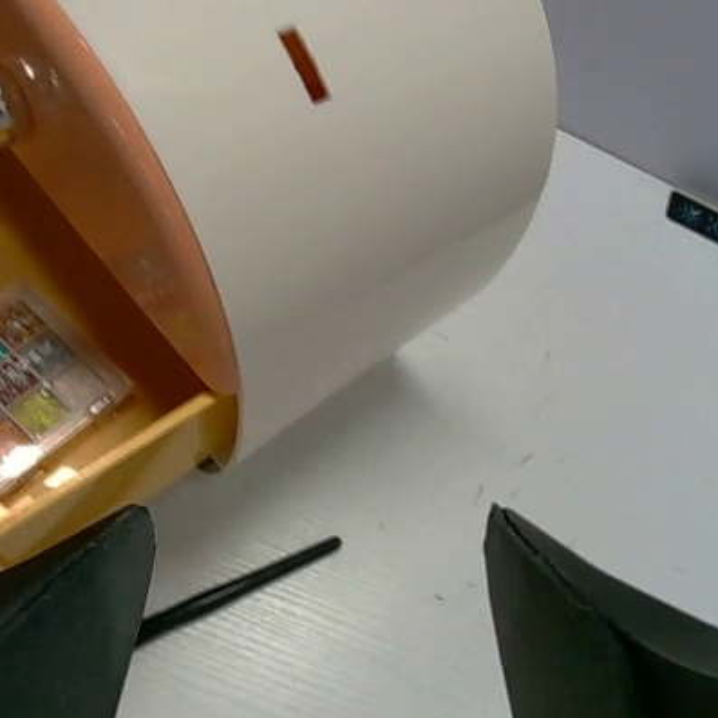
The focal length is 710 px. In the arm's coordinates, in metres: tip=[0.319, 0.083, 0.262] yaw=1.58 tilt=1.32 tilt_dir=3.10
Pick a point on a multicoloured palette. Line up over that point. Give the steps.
Multicoloured palette: at (9, 384)
Spot straight below the gripper: (240, 668)
Gap right in the image ≈ -0.109 m
Gap up in the image ≈ 0.097 m
Image right, in the arm's axes = (cos(yaw), sin(yaw)) = (cos(1.58), sin(1.58)) = (-0.009, 1.000)
Image up, in the arm's axes = (-sin(yaw), cos(yaw)) = (-1.000, -0.009)
Move = gap right · image right + gap up · image up = -0.109 · (-0.009, 1.000) + 0.097 · (-1.000, -0.009) = (-0.096, -0.110) m
New position = tip + move = (0.319, 0.083) + (-0.096, -0.110) = (0.223, -0.027) m
Length of the move = √((-0.096)² + (-0.110)²) = 0.146 m
Already lined up (within 0.02 m)? 0.146 ≥ 0.02, so no
